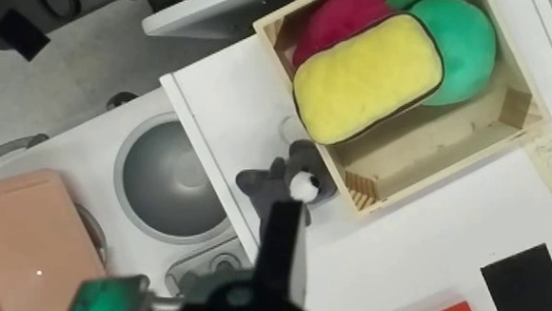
If you stretched a string from the surface at (484, 183) straight to the surface at (251, 89), how long would it be? Roughly is fine. Say it as you would aloud.
seventeen centimetres
From the camera's point of view, which is nearer: the surface at (492, 258) or the surface at (18, 30)?
the surface at (492, 258)
How much more distant than the surface at (266, 37) is the surface at (64, 291)? Roughly is fine. Say it as you would aloud.
forty-seven centimetres
Straight-line distance, the surface at (492, 258) to the surface at (18, 30)? Roughly is fine. Say it as you would aloud.
forty-two centimetres
Of the surface at (251, 89) and the surface at (112, 303), which is a longer way from the camera?
the surface at (251, 89)
Report the point-to-point distance between the surface at (112, 303) and the surface at (64, 291). Roughly is fine. Say it as you would aloud.
eighty centimetres
